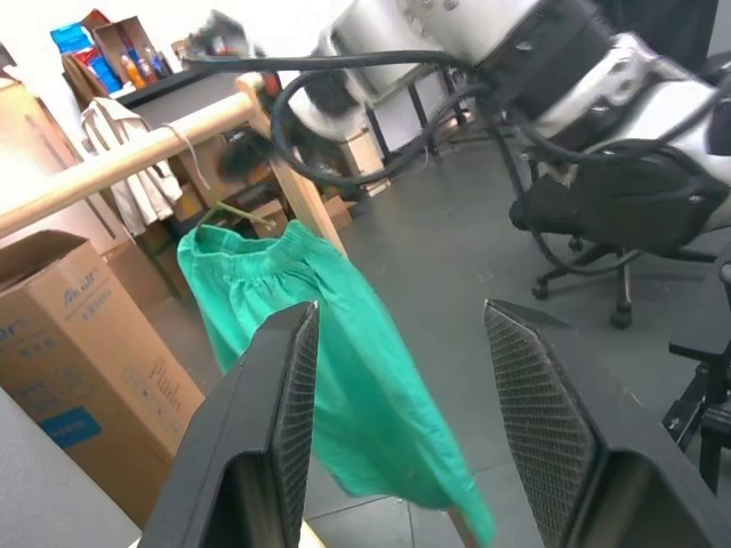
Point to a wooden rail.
(115, 167)
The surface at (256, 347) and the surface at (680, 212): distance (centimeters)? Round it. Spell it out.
Twenty-three centimetres
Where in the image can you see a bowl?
Not in this picture
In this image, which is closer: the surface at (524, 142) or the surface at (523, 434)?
The surface at (523, 434)
